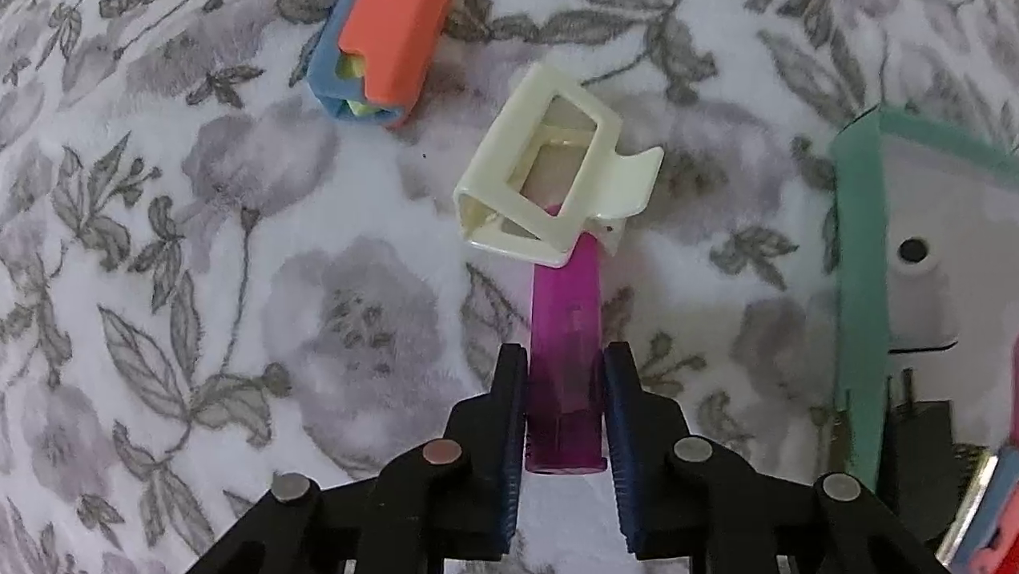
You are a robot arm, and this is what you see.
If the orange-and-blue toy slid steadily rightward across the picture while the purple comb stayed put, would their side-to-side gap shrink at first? Yes
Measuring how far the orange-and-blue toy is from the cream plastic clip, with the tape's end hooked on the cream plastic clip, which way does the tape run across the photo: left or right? Left
